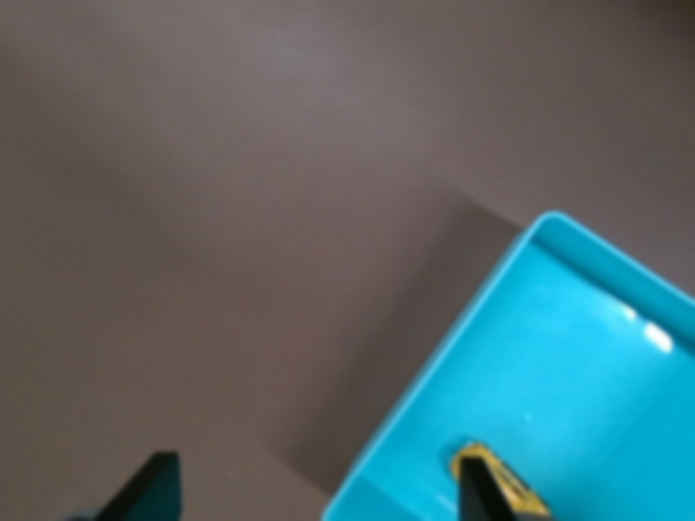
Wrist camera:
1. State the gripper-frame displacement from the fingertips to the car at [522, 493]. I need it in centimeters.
17.3 cm right, 16.5 cm down, 27.0 cm forward.
